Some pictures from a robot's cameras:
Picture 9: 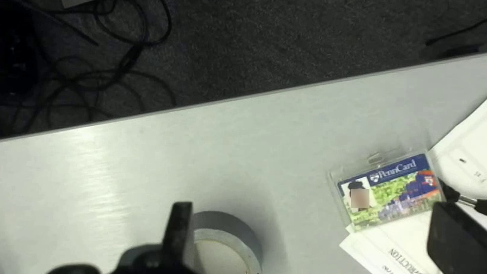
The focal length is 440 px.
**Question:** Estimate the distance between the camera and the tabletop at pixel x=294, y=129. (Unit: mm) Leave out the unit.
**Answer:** 425

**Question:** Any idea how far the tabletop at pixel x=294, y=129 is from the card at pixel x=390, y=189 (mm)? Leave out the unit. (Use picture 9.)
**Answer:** 106

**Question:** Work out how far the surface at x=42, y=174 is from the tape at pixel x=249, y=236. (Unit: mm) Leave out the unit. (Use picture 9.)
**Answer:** 224

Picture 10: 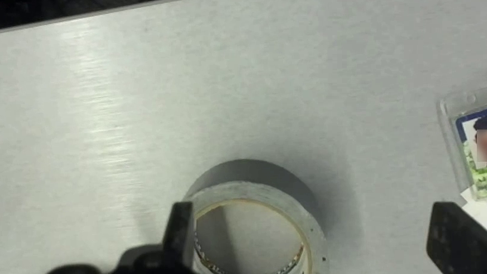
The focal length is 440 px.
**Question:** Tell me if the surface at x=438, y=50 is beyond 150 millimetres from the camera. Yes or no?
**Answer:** yes

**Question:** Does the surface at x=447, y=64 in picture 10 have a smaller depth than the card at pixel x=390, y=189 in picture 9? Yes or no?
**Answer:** yes

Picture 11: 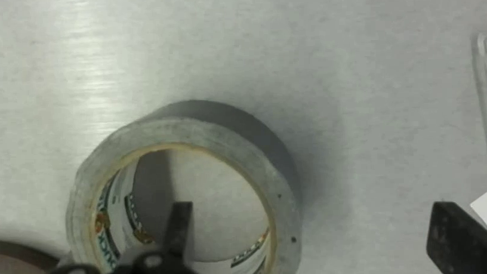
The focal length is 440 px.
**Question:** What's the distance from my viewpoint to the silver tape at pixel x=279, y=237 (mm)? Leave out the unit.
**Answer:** 163

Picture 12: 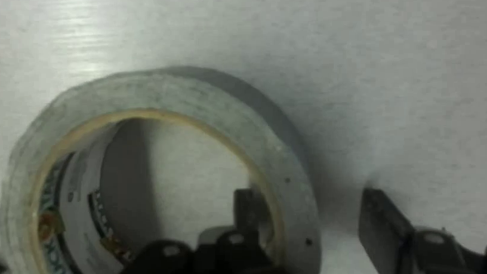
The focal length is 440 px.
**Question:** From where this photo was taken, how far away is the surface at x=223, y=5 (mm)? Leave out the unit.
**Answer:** 157

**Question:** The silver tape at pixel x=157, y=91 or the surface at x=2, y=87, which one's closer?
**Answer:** silver tape at pixel x=157, y=91

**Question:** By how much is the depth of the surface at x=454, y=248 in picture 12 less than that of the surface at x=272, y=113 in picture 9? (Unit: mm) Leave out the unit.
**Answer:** 300

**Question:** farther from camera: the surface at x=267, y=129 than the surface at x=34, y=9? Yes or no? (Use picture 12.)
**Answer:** no

